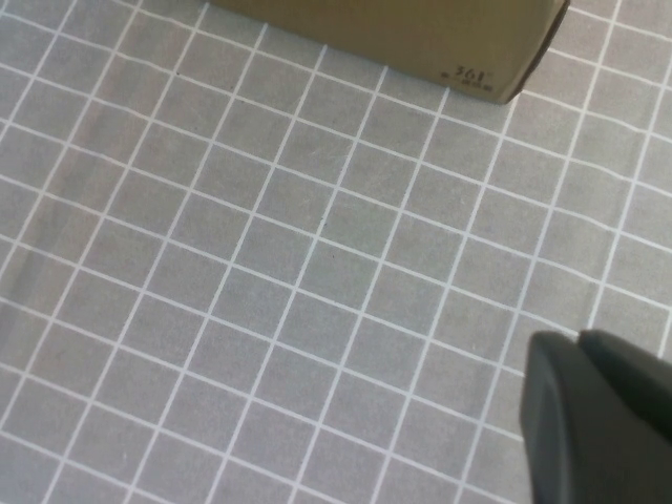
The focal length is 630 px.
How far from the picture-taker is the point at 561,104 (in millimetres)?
459

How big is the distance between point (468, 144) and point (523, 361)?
0.514 ft

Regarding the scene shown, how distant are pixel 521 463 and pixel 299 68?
31.3 cm

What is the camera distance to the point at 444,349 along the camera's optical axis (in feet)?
1.375

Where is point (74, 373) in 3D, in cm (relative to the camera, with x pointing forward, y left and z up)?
(41.9, 16.7, -7.5)

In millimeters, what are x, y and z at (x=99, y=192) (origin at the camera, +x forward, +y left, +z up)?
(448, 161, 47)

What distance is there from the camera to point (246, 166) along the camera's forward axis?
45.2cm

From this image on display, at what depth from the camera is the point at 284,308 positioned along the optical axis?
1.403ft

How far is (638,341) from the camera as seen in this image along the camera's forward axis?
16.47 inches

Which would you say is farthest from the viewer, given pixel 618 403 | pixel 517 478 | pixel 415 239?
pixel 415 239

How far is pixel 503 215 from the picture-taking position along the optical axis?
440 millimetres

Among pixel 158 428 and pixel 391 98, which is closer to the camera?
pixel 158 428

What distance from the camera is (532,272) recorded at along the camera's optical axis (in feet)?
1.411

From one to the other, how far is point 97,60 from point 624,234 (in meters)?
0.397

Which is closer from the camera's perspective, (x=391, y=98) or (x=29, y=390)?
(x=29, y=390)

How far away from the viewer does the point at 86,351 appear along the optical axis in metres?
0.423

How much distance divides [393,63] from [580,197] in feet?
0.529

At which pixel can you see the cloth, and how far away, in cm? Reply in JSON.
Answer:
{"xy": [264, 316], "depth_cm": 42.6}
